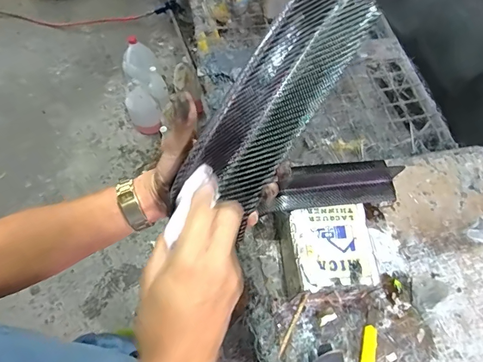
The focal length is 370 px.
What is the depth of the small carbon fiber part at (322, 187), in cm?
72.9
